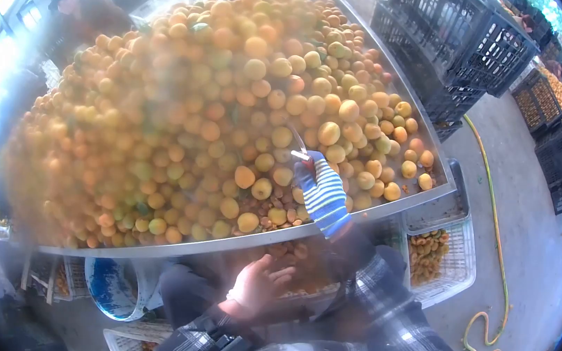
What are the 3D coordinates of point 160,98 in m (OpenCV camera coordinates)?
(-0.286, -0.181, 0.429)

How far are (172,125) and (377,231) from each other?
803 mm

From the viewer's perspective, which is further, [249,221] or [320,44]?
[320,44]

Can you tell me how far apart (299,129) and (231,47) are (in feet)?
0.809

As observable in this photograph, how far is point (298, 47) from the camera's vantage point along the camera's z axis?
0.463m

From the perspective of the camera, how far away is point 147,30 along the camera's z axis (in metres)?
0.371

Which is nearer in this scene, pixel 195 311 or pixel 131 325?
pixel 195 311

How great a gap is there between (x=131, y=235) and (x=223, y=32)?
1.821 feet

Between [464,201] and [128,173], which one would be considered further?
[464,201]

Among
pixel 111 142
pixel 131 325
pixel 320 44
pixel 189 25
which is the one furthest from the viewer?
pixel 131 325

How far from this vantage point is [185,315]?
1.101 feet

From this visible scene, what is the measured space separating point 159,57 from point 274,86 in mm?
297

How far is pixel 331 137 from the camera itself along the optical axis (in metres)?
0.430

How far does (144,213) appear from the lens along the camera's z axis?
45.1 centimetres

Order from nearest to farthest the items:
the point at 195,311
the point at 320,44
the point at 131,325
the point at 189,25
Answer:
the point at 195,311 < the point at 189,25 < the point at 320,44 < the point at 131,325

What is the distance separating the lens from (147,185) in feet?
1.534

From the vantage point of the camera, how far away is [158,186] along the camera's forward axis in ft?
1.560

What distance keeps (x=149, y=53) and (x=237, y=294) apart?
22.59 inches

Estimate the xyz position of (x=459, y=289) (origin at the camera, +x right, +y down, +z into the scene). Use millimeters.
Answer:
(651, 420, 489)

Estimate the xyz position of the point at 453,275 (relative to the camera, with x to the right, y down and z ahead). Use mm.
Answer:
(718, 422, 606)

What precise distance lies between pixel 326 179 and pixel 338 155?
121 millimetres

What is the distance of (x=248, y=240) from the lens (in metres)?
0.415

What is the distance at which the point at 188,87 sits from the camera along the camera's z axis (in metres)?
0.428
